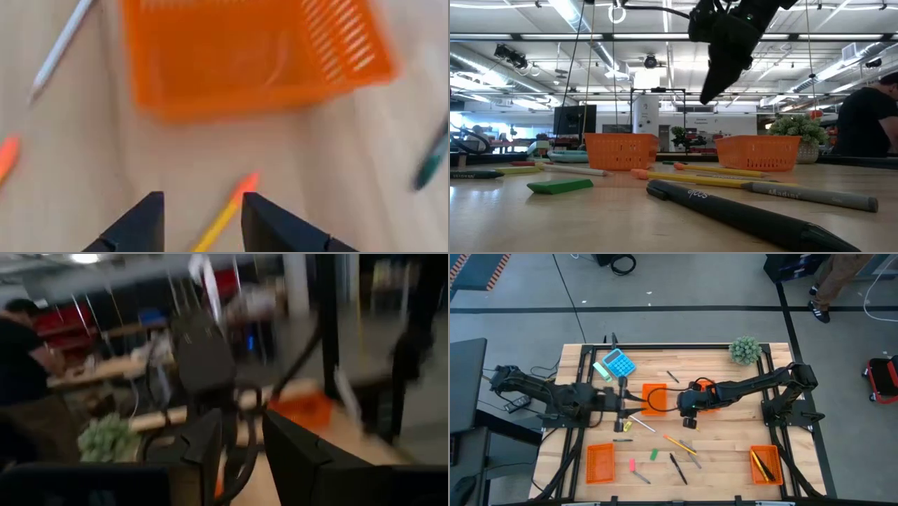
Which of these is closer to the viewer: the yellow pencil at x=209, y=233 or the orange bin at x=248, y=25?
The yellow pencil
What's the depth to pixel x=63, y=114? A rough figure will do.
0.23 m
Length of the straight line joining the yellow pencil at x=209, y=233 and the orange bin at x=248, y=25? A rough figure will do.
0.16 m
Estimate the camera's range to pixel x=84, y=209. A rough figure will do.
0.21 m
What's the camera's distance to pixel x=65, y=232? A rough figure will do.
0.21 m
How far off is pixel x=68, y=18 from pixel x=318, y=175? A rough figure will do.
0.21 m
